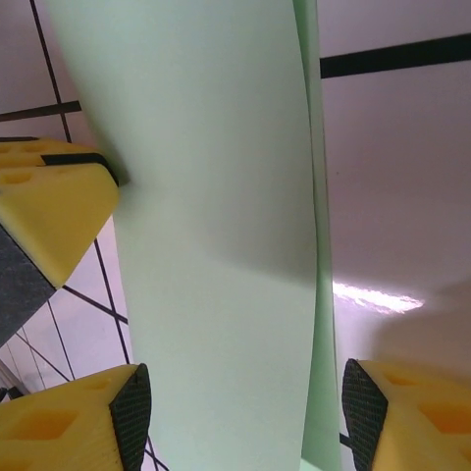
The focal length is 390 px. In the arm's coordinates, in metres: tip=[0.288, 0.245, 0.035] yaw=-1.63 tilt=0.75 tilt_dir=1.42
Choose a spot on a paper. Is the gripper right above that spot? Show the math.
Paper: pixel (191, 87)
Going straight down, the gripper lands at: (303, 336)
Offset right in the image: about -0.037 m
Offset up in the image: about 0.065 m
Image right, in the arm's axes = (cos(yaw), sin(yaw)) = (cos(-1.63), sin(-1.63)) = (-0.059, -0.998)
Image up, in the arm's axes = (-sin(yaw), cos(yaw)) = (0.998, -0.059)
Move = offset right * image right + offset up * image up = -0.037 * (-0.059, -0.998) + 0.065 * (0.998, -0.059) = (0.067, 0.033) m
New position = tip + move = (0.288, 0.245) + (0.067, 0.033) = (0.355, 0.278) m
Length of the move = sqrt(0.067^2 + 0.033^2) = 0.075 m
Lined up (within 0.02 m)? 0.075 >= 0.02, so no
